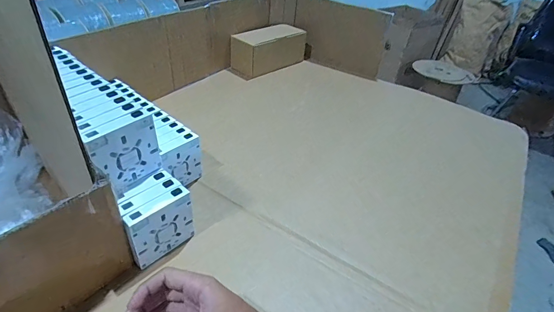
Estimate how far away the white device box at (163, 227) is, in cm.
44.2
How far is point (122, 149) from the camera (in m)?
0.410
